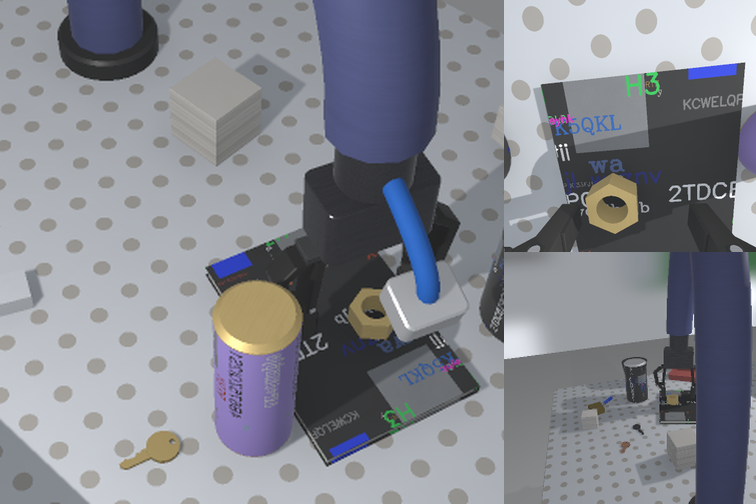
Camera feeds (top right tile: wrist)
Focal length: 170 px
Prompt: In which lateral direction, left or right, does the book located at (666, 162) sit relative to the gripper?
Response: Right

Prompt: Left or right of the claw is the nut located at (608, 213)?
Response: Left

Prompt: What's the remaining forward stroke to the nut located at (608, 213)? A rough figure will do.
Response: Approx. 1cm

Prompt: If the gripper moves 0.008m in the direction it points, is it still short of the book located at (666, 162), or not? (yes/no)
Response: Yes

